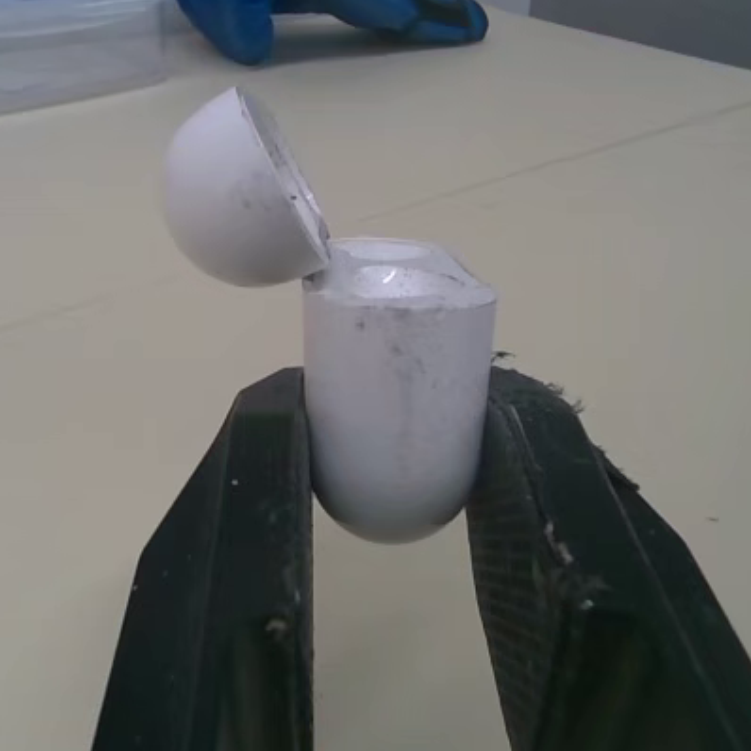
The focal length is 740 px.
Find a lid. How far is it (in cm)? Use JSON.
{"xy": [242, 216], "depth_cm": 7.4}
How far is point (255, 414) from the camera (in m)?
0.077
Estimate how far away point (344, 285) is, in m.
0.074
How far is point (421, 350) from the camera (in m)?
0.071
